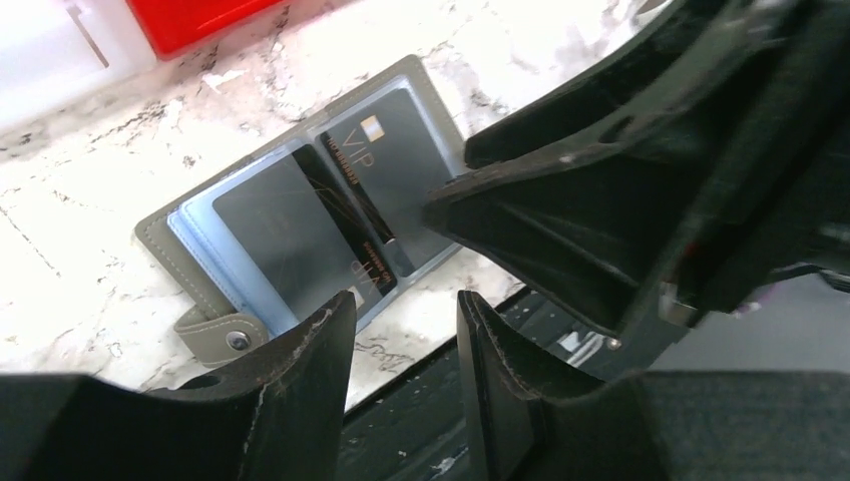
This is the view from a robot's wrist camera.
Relative to the jaws, the side-to-side position of the black VIP credit card at (379, 144) is 17 millimeters to the left.
The approach-axis offset between the TCP and the black VIP credit card at (379, 144) is 100 millimeters.
The gap from the gripper tips to the card holder at (414, 250) is around 87 millimeters.
